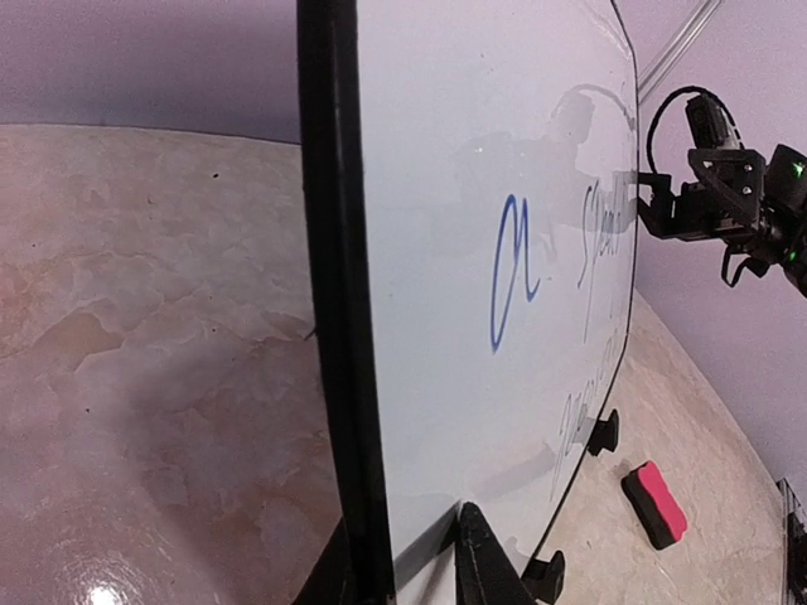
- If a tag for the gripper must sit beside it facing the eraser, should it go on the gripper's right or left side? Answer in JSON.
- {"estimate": "right"}
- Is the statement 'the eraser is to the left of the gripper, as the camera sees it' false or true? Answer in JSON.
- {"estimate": "false"}
